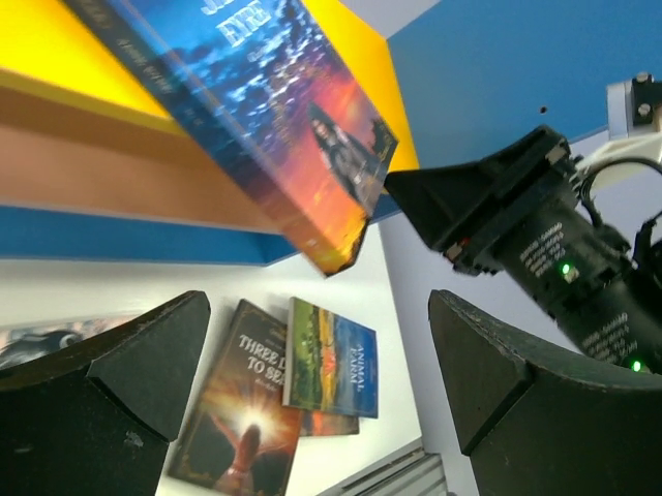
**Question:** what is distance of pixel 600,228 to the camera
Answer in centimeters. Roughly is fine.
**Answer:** Its depth is about 24 cm.

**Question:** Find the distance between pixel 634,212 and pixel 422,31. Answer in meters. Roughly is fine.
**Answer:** About 0.44 m apart.

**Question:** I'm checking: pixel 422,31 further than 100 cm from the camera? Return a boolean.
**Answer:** false

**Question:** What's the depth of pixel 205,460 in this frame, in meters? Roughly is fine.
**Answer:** Looks like 0.42 m.

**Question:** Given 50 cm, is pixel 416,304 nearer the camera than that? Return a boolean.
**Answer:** false

